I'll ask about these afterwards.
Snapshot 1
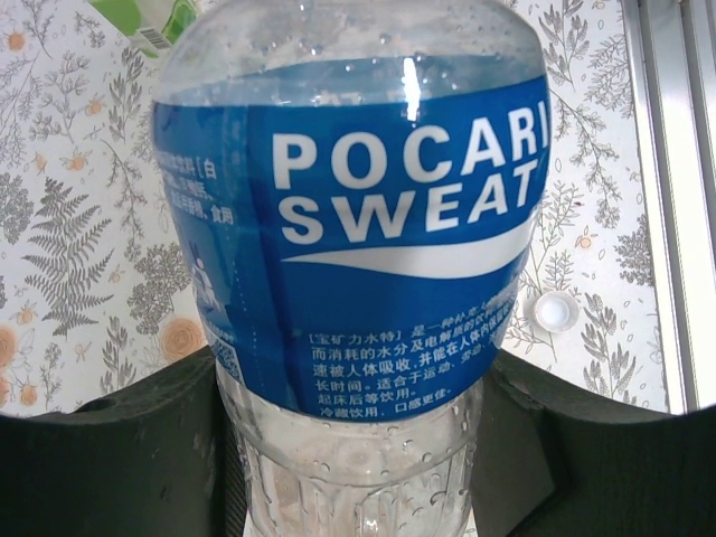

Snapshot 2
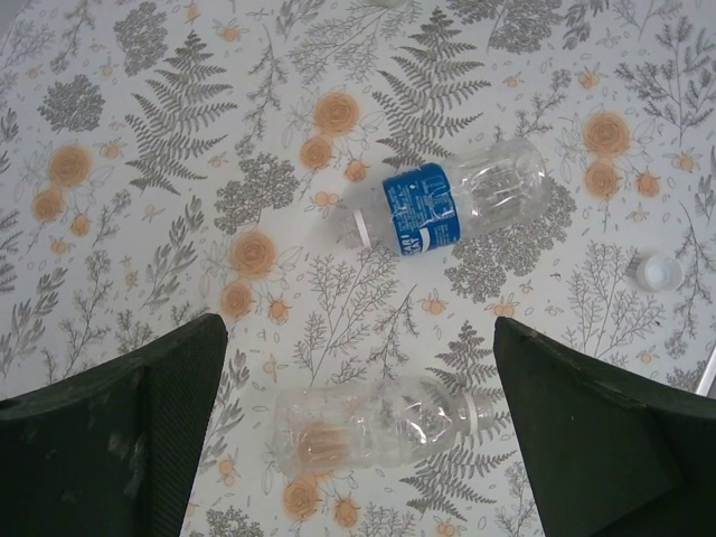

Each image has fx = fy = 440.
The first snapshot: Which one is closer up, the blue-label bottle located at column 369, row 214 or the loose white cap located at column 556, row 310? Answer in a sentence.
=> Comparing how far the blue-label bottle located at column 369, row 214 and the loose white cap located at column 556, row 310 are from the camera, the nearer is the blue-label bottle.
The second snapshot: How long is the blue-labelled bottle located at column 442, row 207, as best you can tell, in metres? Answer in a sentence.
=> The physical length of the blue-labelled bottle located at column 442, row 207 comes to roughly 0.183 m.
